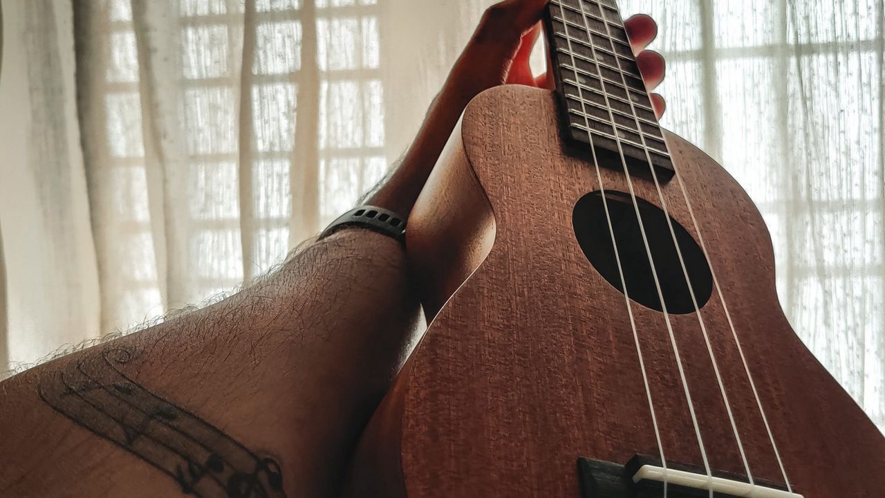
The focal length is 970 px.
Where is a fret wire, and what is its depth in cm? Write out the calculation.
Location: (623, 140)
Edge pixels: (569, 123), (672, 158)
Apparent span = √((672 - 569)² + (158 - 123)²) = 109 px
Physical span ≈ 4.4 cm
Distance from the camera = focal length × physical span / apparent span = 970 × 4.4 / 109 = 39.2 cm
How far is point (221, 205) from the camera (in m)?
0.55
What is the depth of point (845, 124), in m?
0.53
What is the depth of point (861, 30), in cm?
54.2
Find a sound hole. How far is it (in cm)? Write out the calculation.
Location: (637, 252)
Edge pixels: (577, 203), (706, 300)
Apparent span = √((706 - 577)² + (300 - 203)²) = 161 px
Physical span ≈ 5.9 cm
Distance from the camera = focal length × physical span / apparent span = 970 × 5.9 / 161 = 35.5 cm
